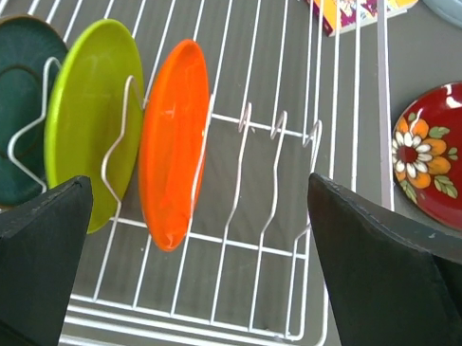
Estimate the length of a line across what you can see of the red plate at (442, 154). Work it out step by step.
Actual span: about 14.4 cm
Edges: (443, 85), (443, 223)
Span in pixels = 223 - 85 = 138 px
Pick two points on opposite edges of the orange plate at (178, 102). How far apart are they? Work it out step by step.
Actual span: about 13.3 cm
Edges: (155, 242), (188, 40)
Span in pixels = sqrt((188 - 155)^2 + (242 - 40)^2) = 205 px
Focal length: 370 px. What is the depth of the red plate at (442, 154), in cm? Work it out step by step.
Depth = focal length * actual span / span in pixels = 370 * 14.4 / 138 = 38.6 cm
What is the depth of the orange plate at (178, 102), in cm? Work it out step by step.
Depth = focal length * actual span / span in pixels = 370 * 13.3 / 205 = 24.0 cm
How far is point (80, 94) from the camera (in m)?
0.228
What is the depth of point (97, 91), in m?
0.251
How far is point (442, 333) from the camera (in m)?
0.066
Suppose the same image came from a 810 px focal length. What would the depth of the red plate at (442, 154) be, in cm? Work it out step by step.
Depth = focal length * actual span / span in pixels = 810 * 14.4 / 138 = 84.5 cm
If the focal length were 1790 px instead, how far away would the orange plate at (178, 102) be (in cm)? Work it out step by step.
Depth = focal length * actual span / span in pixels = 1790 * 13.3 / 205 = 116.1 cm
